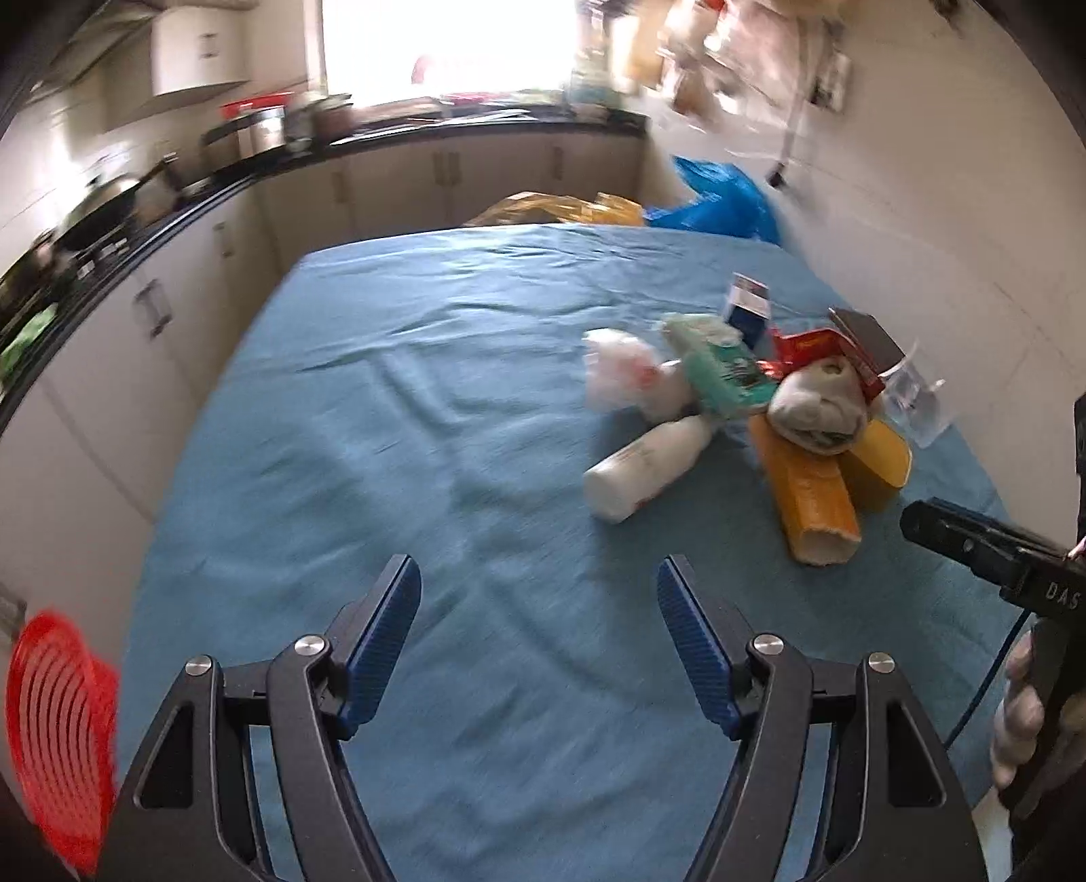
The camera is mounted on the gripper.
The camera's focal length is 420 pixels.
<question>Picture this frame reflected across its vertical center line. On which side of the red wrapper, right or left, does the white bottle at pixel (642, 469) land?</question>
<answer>right</answer>
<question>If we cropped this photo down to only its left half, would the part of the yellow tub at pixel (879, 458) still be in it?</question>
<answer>no</answer>
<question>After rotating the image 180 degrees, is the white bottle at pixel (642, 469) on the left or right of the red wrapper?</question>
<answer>right</answer>
